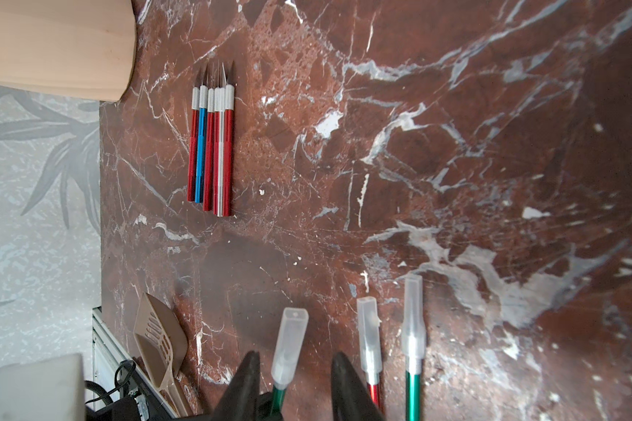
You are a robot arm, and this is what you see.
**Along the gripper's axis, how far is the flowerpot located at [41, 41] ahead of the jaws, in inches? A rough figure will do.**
Roughly 11 inches.

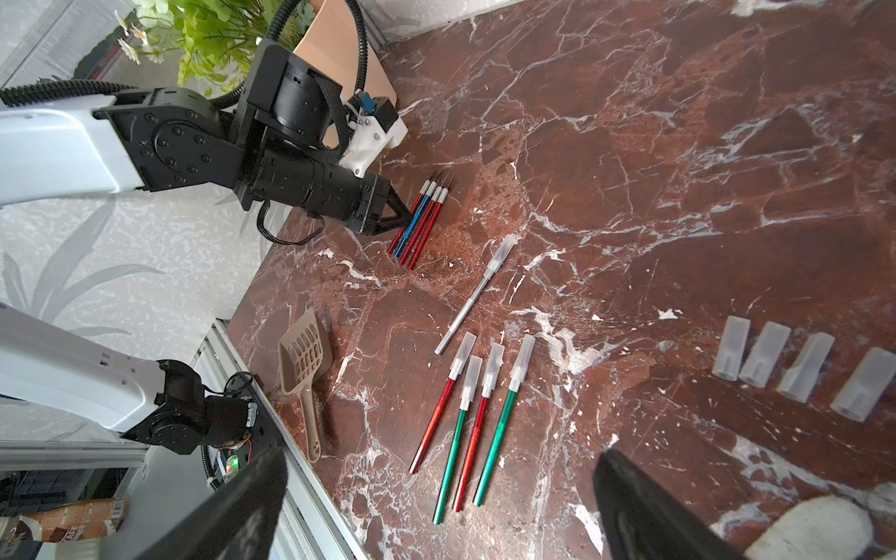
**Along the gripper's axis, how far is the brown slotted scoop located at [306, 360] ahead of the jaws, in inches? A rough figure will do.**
Roughly 12 inches.

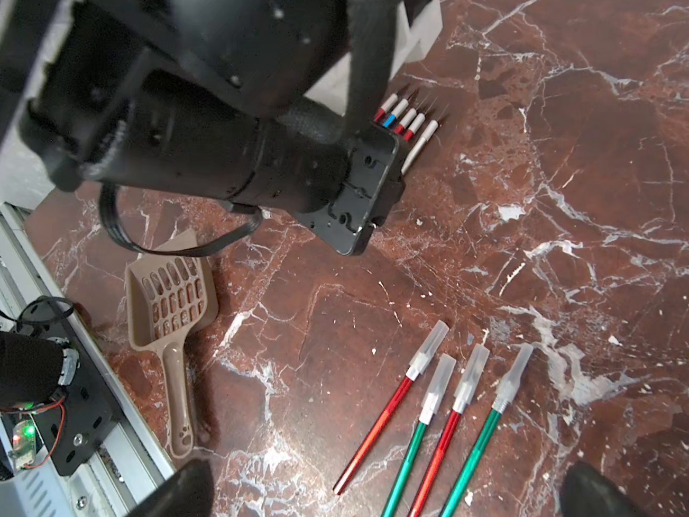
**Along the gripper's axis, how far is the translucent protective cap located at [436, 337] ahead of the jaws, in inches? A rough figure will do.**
Roughly 6 inches.

